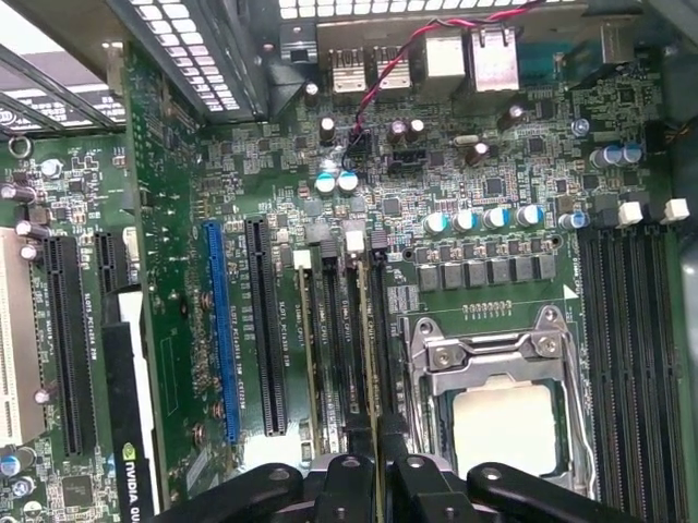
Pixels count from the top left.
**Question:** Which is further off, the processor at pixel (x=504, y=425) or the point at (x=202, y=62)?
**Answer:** processor at pixel (x=504, y=425)

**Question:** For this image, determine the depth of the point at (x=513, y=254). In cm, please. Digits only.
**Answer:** 18.9

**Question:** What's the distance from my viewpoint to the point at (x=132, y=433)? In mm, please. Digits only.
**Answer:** 115

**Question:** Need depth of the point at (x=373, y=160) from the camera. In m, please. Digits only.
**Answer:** 0.188

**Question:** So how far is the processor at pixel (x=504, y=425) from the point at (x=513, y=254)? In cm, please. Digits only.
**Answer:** 7.4

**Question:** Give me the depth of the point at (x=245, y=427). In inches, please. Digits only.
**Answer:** 7.3

